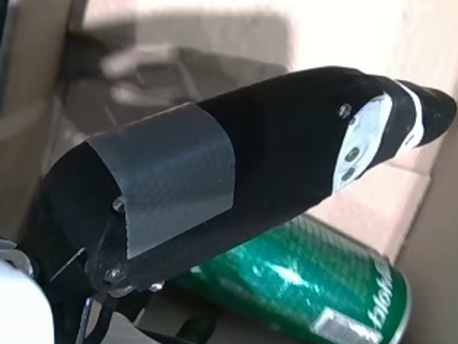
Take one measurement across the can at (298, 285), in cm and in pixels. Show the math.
Real size ≈ 4.9 cm
Edges: (279, 329), (326, 227)
Apparent size = √((326 − 279)² + (329 − 227)²) = 112 px
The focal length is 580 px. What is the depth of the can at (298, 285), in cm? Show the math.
Depth = focal length × real size / apparent size = 580 × 4.9 / 112 = 25.4 cm
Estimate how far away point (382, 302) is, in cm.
24.9
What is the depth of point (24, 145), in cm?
22.5
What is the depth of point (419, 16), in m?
0.26
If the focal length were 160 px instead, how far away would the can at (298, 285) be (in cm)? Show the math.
Depth = focal length × real size / apparent size = 160 × 4.9 / 112 = 7.0 cm
